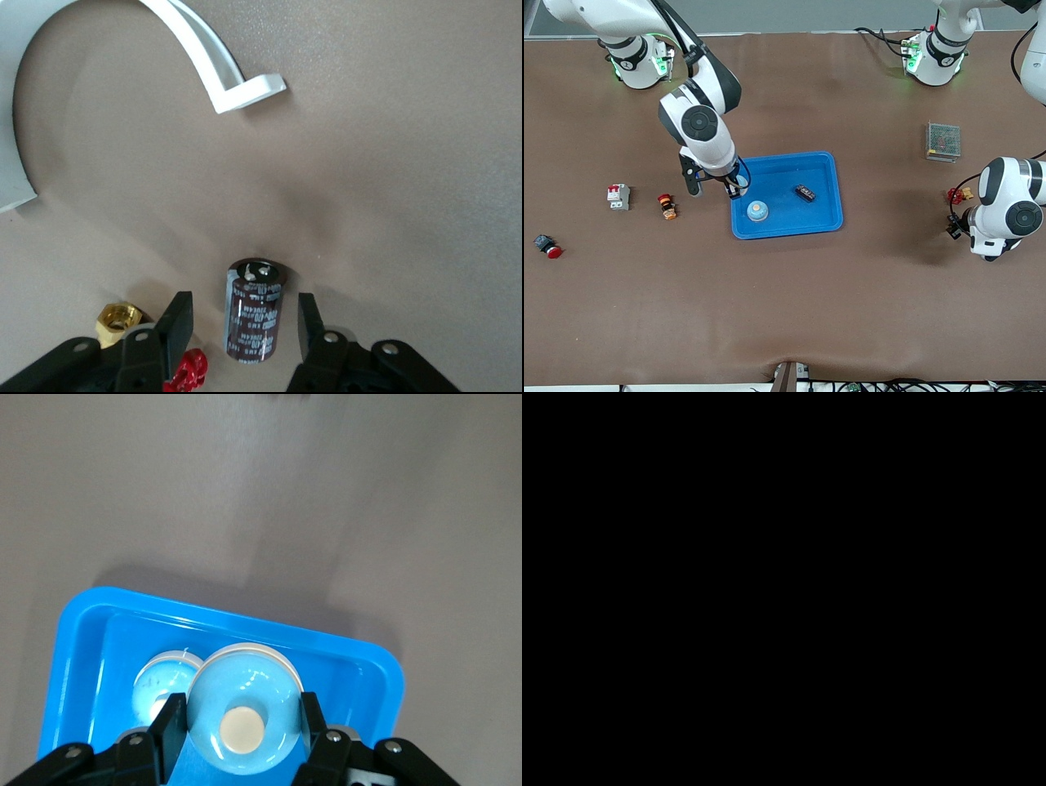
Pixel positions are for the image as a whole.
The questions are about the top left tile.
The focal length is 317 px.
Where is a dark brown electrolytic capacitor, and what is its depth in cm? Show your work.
Pixel: (254, 308)
Endpoints: (243, 362), (260, 258)
Size in pixels = sqrt((260 - 243)^2 + (362 - 258)^2) = 105 px
Actual size: about 5.3 cm
Depth = focal length * actual size / size in pixels = 317 * 5.3 / 105 = 16.0 cm
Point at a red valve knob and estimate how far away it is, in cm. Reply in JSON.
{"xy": [186, 372], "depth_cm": 17.7}
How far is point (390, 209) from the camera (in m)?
0.149
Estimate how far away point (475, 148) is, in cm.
13.2
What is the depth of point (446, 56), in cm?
12.6
